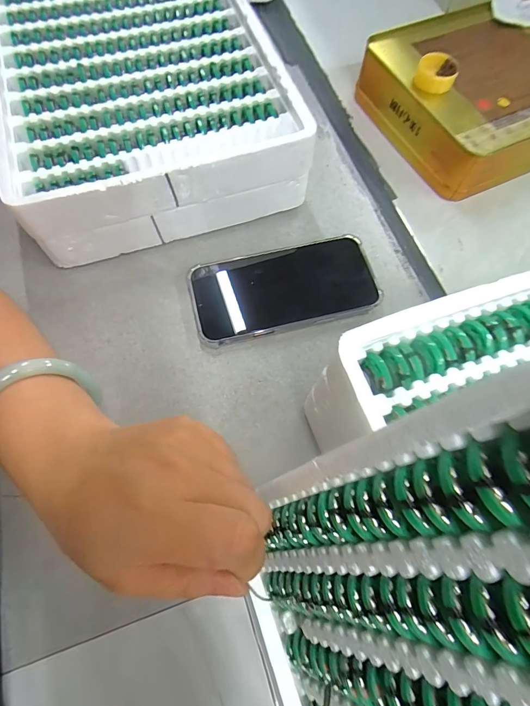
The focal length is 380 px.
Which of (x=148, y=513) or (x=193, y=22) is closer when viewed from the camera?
(x=148, y=513)

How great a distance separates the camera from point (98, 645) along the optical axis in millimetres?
245

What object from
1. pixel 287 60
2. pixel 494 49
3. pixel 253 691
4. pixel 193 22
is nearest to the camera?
pixel 253 691

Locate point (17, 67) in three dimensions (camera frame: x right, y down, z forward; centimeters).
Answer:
(-22.5, -26.0, 34.3)

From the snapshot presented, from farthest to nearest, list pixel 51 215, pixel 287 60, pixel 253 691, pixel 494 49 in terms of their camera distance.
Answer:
1. pixel 287 60
2. pixel 494 49
3. pixel 51 215
4. pixel 253 691

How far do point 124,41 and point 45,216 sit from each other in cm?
21.3

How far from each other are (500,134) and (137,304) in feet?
1.253

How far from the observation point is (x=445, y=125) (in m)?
0.372

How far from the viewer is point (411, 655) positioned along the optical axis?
13.1 cm

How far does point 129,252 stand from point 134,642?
30.4cm

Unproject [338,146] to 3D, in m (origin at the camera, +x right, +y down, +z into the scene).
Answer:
(0.083, -0.234, 0.427)

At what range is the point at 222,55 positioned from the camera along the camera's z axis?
359mm

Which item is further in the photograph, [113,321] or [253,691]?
[113,321]

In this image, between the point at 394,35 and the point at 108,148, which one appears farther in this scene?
the point at 394,35

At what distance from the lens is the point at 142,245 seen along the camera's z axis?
35.0 cm

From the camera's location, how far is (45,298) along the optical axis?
0.339 m

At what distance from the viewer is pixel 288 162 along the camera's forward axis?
321 mm

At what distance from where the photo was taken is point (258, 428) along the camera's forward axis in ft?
0.987

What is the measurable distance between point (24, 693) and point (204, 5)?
0.597 meters

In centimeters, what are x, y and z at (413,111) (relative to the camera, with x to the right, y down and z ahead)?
(15.3, -25.0, 38.9)

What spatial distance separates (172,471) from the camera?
0.149 metres

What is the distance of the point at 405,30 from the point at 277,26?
18.8 centimetres

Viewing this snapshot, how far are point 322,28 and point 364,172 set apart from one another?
0.835 meters
